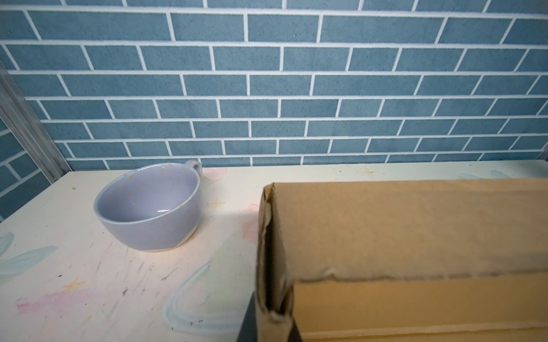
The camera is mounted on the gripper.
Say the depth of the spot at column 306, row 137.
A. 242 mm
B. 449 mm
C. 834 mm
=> B
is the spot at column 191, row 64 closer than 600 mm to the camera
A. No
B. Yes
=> B
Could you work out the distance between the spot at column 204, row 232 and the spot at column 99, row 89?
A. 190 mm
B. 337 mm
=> B
